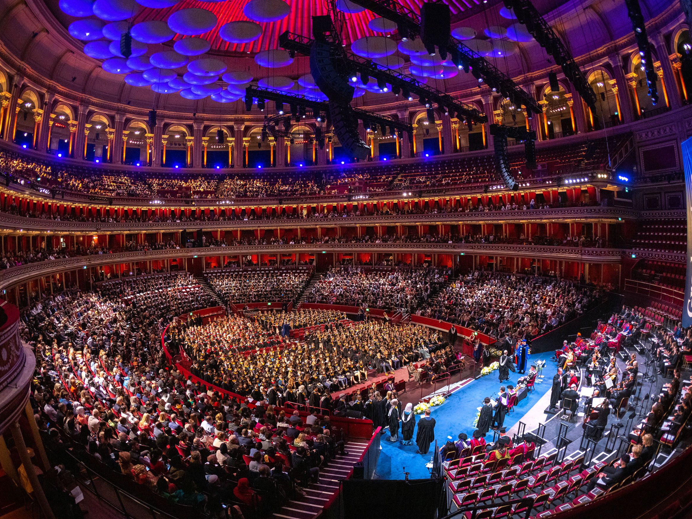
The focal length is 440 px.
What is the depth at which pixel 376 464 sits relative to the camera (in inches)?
443

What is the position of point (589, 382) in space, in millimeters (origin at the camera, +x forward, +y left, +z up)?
(13253, -7093, -3590)

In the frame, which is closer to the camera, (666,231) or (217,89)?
(666,231)

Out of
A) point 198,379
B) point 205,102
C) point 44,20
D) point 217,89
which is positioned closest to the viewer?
point 198,379

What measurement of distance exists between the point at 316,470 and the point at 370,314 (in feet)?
65.4

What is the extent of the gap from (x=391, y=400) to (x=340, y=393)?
9.51 ft

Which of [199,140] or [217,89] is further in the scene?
[199,140]

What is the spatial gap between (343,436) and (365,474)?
146 centimetres

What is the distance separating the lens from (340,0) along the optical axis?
23.7m

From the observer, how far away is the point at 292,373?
53.8 ft

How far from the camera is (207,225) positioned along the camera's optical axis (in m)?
39.4

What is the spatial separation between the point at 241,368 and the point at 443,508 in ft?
33.9

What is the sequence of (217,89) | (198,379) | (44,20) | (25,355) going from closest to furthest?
(25,355)
(198,379)
(44,20)
(217,89)

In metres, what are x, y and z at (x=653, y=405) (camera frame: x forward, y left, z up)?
(10.41, -7.00, -3.34)

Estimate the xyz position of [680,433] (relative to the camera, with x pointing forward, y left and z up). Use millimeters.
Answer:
(8198, -5973, -3117)

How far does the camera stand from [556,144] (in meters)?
33.5

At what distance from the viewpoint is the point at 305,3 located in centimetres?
2846

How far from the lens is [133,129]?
4015 cm

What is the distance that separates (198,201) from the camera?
39215mm

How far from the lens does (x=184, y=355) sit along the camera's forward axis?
63.9 ft

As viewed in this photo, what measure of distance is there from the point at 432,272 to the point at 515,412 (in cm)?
1964

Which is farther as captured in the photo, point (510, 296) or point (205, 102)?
point (205, 102)

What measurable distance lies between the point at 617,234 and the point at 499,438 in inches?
858
